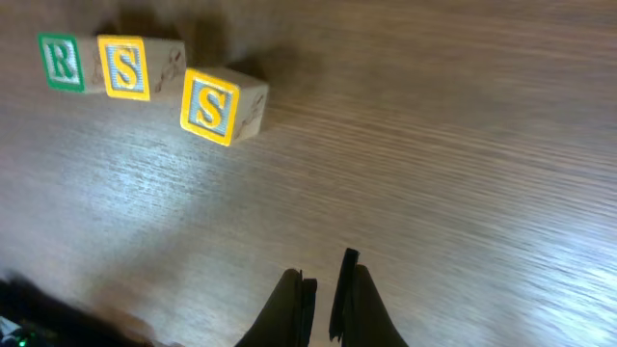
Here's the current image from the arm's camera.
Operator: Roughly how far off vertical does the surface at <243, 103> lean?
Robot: Approximately 3 degrees.
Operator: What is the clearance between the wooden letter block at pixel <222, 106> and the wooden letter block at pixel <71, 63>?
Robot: Approximately 59 mm.
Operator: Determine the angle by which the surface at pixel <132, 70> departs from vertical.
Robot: Approximately 89 degrees.
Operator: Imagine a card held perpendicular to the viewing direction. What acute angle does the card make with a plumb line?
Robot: Approximately 64 degrees.
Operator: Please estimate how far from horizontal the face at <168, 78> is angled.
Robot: Approximately 90 degrees.
